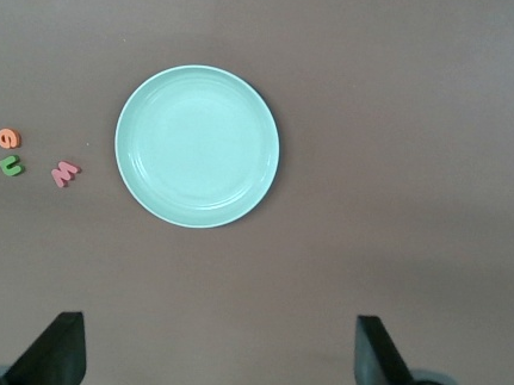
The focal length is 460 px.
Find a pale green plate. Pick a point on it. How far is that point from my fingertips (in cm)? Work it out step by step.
Where the fingertips would meet: pixel (224, 326), depth: about 16.4 cm
Pale green plate: pixel (197, 135), depth: about 57.1 cm
Forward = object depth - fingertip depth = 57.1 - 16.4 = 40.7 cm
Right of the fingertips: about -6.0 cm
Down from the fingertips: about -8.8 cm
Distance = sqrt(forward^2 + right^2 + down^2) = sqrt(40.7^2 + (-6.0)^2 + (-8.8)^2) = 42.1 cm
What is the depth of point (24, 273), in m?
0.63
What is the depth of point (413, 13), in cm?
53.2
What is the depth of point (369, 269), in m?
0.59
